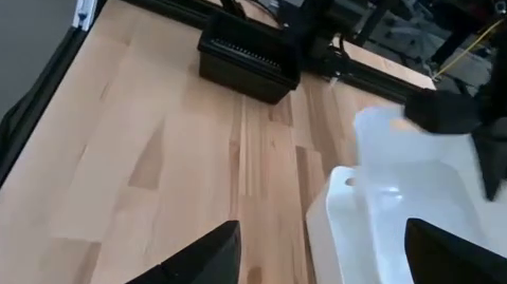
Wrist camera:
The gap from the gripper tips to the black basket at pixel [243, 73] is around 0.44 metres.
